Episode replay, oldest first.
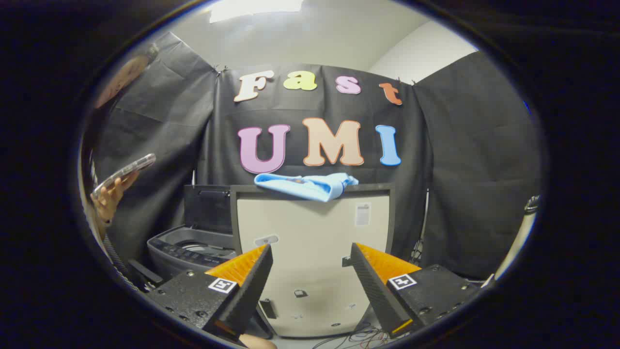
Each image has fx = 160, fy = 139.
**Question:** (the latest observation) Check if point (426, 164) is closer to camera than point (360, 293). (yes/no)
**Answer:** no

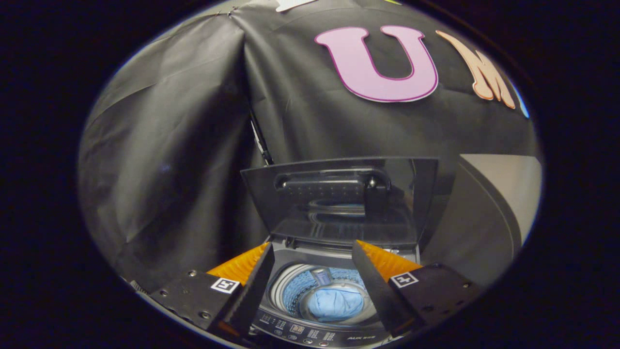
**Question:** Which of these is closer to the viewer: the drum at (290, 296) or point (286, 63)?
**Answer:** the drum at (290, 296)

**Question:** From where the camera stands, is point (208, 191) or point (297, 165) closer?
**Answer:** point (297, 165)

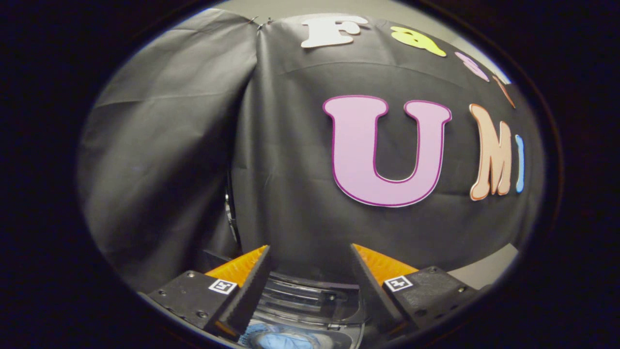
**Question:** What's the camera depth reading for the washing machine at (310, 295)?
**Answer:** 173 millimetres

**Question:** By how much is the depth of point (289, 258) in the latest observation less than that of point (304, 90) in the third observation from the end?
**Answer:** 426 millimetres

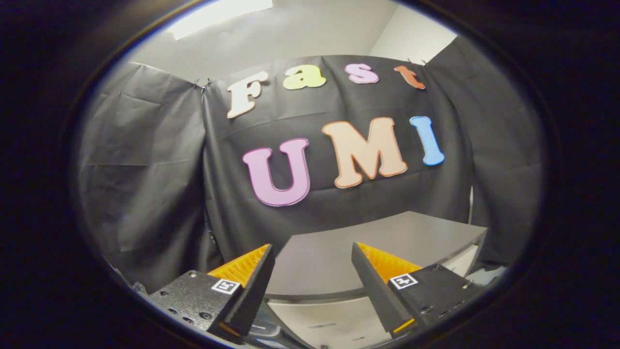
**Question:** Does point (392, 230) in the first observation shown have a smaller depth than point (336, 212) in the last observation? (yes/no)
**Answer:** no

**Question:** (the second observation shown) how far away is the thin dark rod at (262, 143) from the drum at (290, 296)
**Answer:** 473 millimetres

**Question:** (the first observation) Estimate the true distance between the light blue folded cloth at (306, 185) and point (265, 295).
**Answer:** 343 millimetres

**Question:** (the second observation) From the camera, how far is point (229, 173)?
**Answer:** 398 millimetres

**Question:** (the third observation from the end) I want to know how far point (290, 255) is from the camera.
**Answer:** 325 millimetres

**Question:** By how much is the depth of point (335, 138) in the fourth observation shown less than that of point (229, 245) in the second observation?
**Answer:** 86 millimetres

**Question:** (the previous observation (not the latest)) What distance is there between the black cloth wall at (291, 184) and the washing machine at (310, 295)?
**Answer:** 276 millimetres

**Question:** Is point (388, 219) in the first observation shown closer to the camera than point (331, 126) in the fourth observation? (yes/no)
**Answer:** no

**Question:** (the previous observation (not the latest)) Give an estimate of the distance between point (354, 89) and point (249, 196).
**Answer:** 392 millimetres

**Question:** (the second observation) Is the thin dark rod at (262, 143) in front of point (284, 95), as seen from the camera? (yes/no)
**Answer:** no

